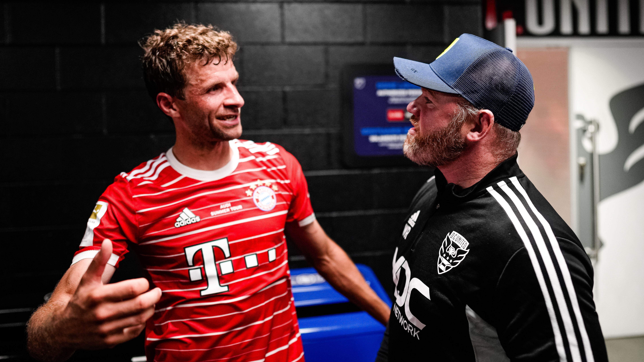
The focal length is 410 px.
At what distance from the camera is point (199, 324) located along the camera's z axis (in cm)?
111

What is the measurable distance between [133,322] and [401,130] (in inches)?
69.5

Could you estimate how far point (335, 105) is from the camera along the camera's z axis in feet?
7.02

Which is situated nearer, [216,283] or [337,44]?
[216,283]

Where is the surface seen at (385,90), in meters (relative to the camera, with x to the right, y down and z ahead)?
(0.33, -0.47, 2.16)

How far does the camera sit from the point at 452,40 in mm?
2232

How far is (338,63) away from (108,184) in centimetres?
130

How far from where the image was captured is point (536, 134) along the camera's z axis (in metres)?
2.73

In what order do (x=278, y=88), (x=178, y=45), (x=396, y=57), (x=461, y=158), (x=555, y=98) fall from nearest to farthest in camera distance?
(x=461, y=158) → (x=178, y=45) → (x=396, y=57) → (x=278, y=88) → (x=555, y=98)

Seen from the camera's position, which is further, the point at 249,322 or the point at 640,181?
the point at 640,181

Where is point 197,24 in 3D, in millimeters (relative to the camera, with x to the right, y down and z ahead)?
(-606, -762, 1988)

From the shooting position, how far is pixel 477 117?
0.95 m

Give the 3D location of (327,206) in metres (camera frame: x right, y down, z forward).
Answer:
(0.03, 0.13, 2.17)

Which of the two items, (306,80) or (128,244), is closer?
(128,244)

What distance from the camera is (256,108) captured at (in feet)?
6.77

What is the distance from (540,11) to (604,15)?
1.47 ft

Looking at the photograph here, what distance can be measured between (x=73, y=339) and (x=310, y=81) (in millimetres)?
1658

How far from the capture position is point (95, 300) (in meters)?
0.65

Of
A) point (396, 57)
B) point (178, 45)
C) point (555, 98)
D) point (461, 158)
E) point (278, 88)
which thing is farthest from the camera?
point (555, 98)

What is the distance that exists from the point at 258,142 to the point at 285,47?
0.50m

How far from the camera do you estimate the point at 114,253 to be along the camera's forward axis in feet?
3.43

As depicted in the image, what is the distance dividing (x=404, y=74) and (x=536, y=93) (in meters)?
2.04

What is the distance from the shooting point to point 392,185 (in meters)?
2.23
